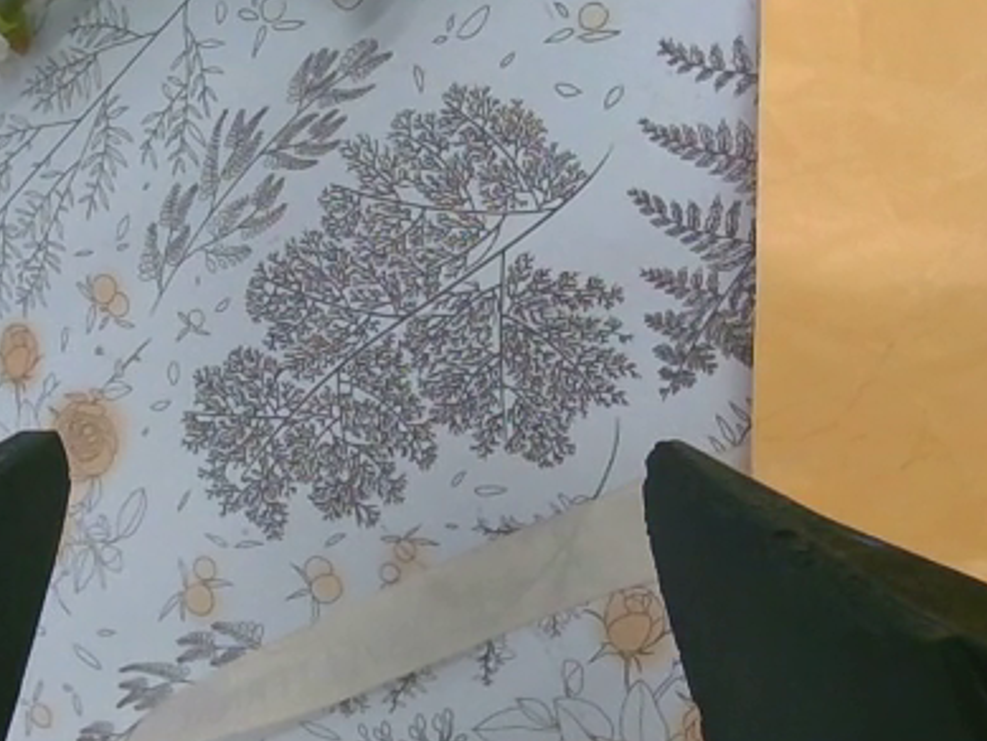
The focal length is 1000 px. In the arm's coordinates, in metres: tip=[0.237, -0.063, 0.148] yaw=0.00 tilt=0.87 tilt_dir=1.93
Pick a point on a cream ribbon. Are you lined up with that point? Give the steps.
Cream ribbon: at (587, 554)
Spot straight below the gripper: (547, 373)
Error right in the picture ≈ 0.012 m
Error up in the picture ≈ -0.050 m
Picture right, in the arm's axes = (cos(yaw), sin(yaw)) = (cos(0.00), sin(0.00)) = (1.000, 0.000)
Picture up, in the arm's axes = (-sin(yaw), cos(yaw)) = (0.000, 1.000)
Move = error right × picture right + error up × picture up = 0.012 × (1.000, 0.000) + (-0.050) × (0.000, 1.000) = (0.012, -0.050) m
Goal = tip + move = (0.237, -0.063) + (0.012, -0.050) = (0.249, -0.113) m
Distance to move = √(0.012² + (-0.050)²) = 0.051 m
Lined up (within 0.02 m)? 0.051 ≥ 0.02, so no
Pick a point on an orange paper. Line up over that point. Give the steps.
Orange paper: at (975, 206)
Spot straight below the gripper: (547, 373)
Error right in the picture ≈ 0.098 m
Error up in the picture ≈ 0.043 m
Picture right, in the arm's axes = (cos(yaw), sin(yaw)) = (cos(0.00), sin(0.00)) = (1.000, 0.000)
Picture up, in the arm's axes = (-sin(yaw), cos(yaw)) = (0.000, 1.000)
Move = error right × picture right + error up × picture up = 0.098 × (1.000, 0.000) + 0.043 × (0.000, 1.000) = (0.098, 0.043) m
Goal = tip + move = (0.237, -0.063) + (0.098, 0.043) = (0.335, -0.020) m
Distance to move = √(0.098² + 0.043²) = 0.107 m
Lined up before moving (within 0.02 m)? 0.107 ≥ 0.02, so no
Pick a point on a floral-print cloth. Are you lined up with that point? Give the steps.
Floral-print cloth: at (356, 282)
Spot straight below the gripper: (547, 373)
Error right in the picture ≈ -0.057 m
Error up in the picture ≈ 0.023 m
Picture right, in the arm's axes = (cos(yaw), sin(yaw)) = (cos(0.00), sin(0.00)) = (1.000, 0.000)
Picture up, in the arm's axes = (-sin(yaw), cos(yaw)) = (0.000, 1.000)
Move = error right × picture right + error up × picture up = -0.057 × (1.000, 0.000) + 0.023 × (0.000, 1.000) = (-0.057, 0.023) m
Goal = tip + move = (0.237, -0.063) + (-0.057, 0.023) = (0.180, -0.040) m
Distance to move = √((-0.057)² + 0.023²) = 0.061 m
Lined up (within 0.02 m)? 0.061 ≥ 0.02, so no
